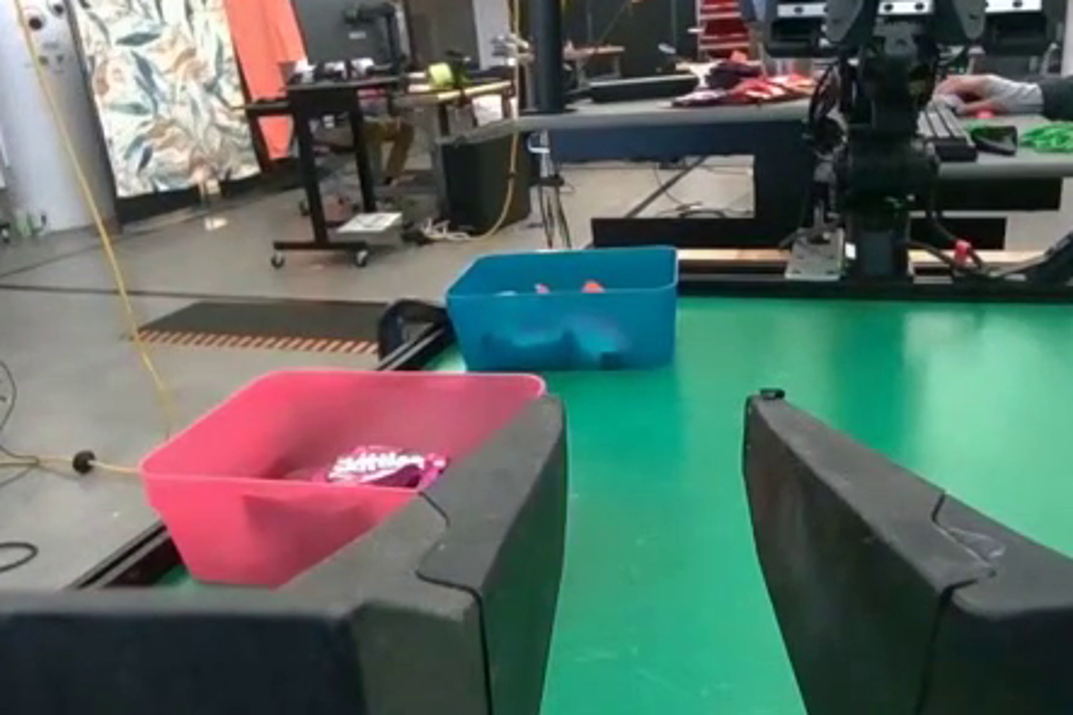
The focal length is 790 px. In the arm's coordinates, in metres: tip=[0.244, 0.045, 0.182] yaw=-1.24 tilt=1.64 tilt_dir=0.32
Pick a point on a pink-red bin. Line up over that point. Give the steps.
Pink-red bin: at (257, 524)
Spot straight below the gripper: below the picture
Offset right in the picture ≈ -0.176 m
Offset up in the picture ≈ 0.223 m
Picture right, in the arm's axes = (cos(yaw), sin(yaw)) = (cos(-1.24), sin(-1.24)) = (0.325, -0.946)
Picture up, in the arm's axes = (-sin(yaw), cos(yaw)) = (0.946, 0.325)
Move = offset right * picture right + offset up * picture up = -0.176 * (0.325, -0.946) + 0.223 * (0.946, 0.325) = (0.154, 0.239) m
Target = tip + move = (0.244, 0.045) + (0.154, 0.239) = (0.398, 0.284) m
Length of the move = sqrt(0.154^2 + 0.239^2) = 0.284 m
Lined up before the move (within 0.02 m)? 0.284 >= 0.02, so no
